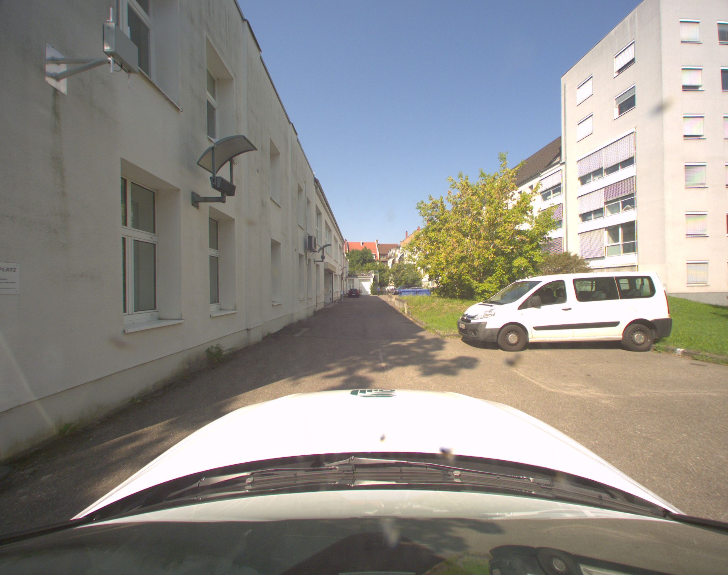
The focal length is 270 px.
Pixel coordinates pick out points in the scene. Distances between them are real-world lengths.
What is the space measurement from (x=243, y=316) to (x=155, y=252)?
2845 millimetres

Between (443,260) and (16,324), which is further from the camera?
(443,260)

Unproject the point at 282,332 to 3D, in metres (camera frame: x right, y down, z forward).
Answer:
(-3.05, 1.62, 9.53)

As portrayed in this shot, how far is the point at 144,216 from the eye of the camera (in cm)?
477

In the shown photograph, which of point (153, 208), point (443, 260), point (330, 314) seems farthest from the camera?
point (330, 314)

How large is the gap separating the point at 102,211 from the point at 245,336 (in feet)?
14.5

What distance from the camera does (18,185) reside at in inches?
99.3

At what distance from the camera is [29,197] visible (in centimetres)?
260

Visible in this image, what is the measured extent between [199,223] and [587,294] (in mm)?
9406

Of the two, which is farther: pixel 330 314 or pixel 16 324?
pixel 330 314

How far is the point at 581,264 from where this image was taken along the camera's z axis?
1927 centimetres

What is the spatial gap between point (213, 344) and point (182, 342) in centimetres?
100

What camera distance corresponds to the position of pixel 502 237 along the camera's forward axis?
14833 mm

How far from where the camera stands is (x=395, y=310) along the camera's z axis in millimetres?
18995

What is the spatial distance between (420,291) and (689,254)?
17.1 metres

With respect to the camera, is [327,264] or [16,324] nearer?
[16,324]

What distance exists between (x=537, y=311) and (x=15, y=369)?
8.44 m

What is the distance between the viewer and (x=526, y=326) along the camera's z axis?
6665 millimetres

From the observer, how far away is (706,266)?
680 inches

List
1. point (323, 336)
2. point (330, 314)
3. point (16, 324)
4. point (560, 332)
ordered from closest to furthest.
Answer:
point (16, 324) → point (560, 332) → point (323, 336) → point (330, 314)

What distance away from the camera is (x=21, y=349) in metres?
2.52

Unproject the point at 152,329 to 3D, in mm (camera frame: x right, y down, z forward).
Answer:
(-3268, 652, 4103)

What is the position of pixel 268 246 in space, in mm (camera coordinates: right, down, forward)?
(-3366, -1317, 9110)
